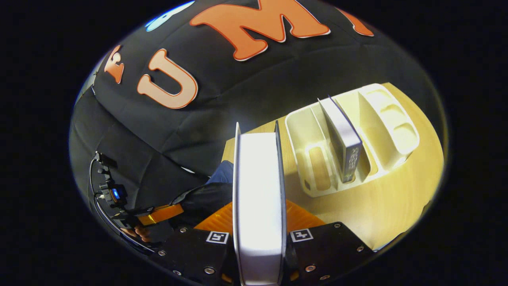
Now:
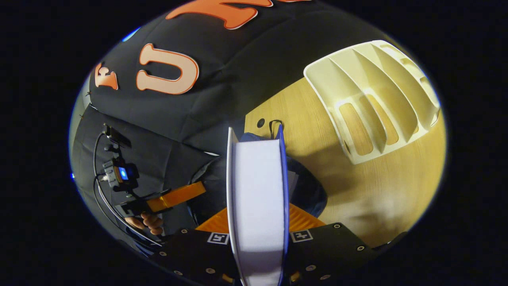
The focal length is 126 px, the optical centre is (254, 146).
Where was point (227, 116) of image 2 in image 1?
[209, 139]
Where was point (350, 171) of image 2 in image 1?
[308, 202]
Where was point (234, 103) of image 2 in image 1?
[219, 129]
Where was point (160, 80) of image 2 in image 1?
[159, 90]
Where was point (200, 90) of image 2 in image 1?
[192, 110]
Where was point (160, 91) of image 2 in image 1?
[155, 101]
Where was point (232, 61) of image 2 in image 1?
[229, 92]
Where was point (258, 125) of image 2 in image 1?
hidden
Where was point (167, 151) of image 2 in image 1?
[147, 159]
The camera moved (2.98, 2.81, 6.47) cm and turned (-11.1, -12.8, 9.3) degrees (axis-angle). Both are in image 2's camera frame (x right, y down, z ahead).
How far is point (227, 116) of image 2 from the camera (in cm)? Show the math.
Match in image 1: (209, 139)
Lens distortion: small
Without the rotation = (209, 139) rotated by (11.1, 12.8, -9.3) degrees = (236, 120)
Disparity in x = 236 - 227 = 9 px, too small to triangulate
Estimated depth ~ 66.0 cm
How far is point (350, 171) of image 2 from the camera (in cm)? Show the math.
Match in image 1: (308, 202)
Lens distortion: too large to triangulate
Estimated depth ~ 28.0 cm
